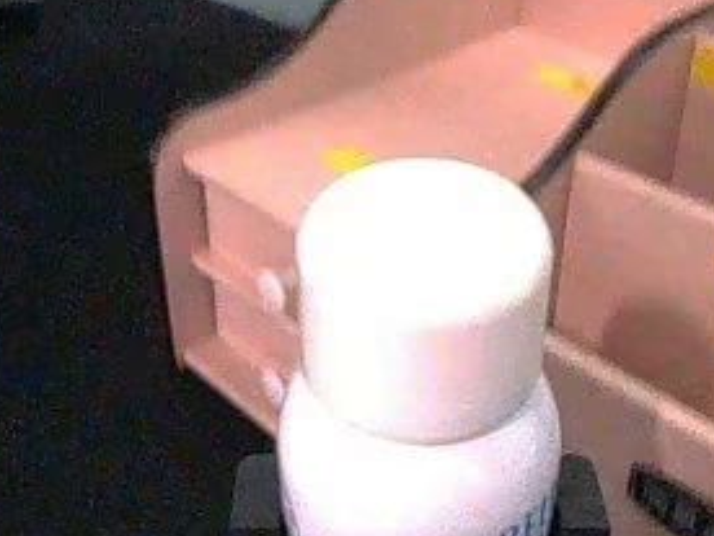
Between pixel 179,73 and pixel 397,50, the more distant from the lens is pixel 179,73.
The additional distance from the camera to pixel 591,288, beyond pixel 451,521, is 16.7 centimetres.
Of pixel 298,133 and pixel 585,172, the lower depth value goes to pixel 585,172.
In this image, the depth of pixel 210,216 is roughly 34.1 centimetres.
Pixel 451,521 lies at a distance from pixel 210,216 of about 22.2 centimetres.
